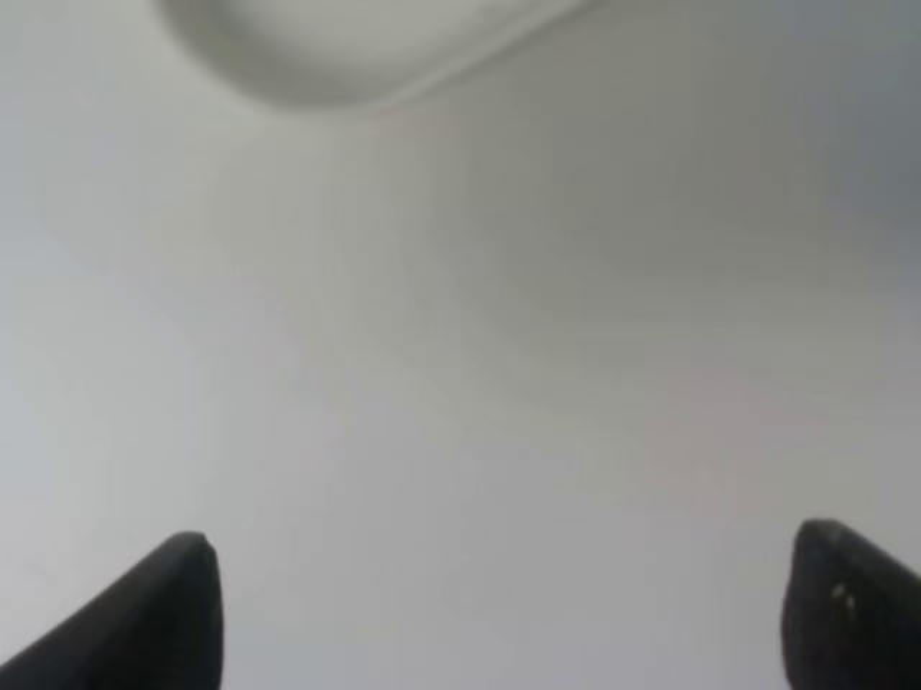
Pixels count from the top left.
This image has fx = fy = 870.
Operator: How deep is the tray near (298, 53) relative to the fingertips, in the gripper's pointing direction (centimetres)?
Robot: Approx. 6.7 cm
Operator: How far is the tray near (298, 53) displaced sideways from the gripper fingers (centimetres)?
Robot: 3.4 cm to the left
